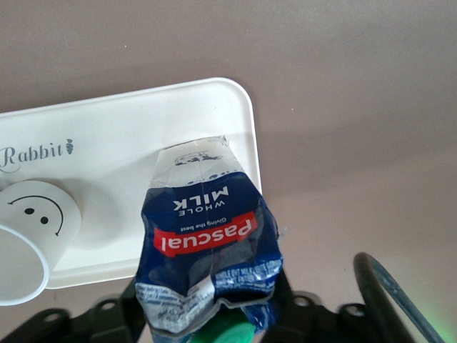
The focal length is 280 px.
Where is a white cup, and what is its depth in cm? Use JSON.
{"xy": [40, 217], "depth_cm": 26.3}
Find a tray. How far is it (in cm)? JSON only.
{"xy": [94, 148], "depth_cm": 28.9}
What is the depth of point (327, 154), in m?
0.318
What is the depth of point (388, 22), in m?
0.266
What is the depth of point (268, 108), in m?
0.292
